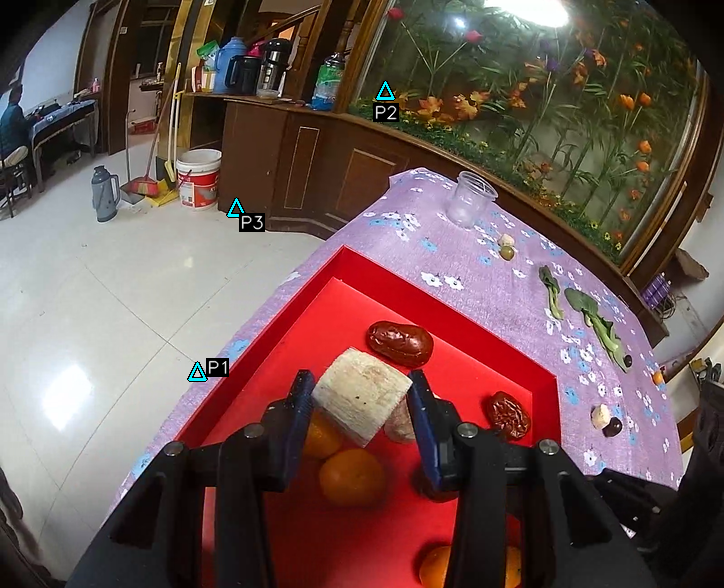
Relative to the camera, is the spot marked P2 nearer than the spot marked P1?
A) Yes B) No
B
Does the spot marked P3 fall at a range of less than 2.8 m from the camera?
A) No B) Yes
B
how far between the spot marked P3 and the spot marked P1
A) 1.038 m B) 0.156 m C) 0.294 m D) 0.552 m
A
